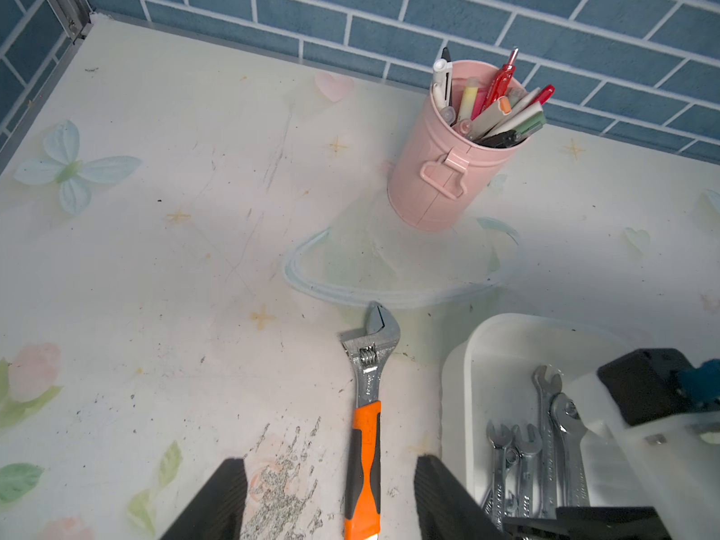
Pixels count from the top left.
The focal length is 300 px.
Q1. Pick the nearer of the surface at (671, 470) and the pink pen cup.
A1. The surface at (671, 470).

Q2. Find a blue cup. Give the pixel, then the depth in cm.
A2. Not found.

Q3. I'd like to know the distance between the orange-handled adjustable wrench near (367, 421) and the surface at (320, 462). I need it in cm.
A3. About 5 cm.

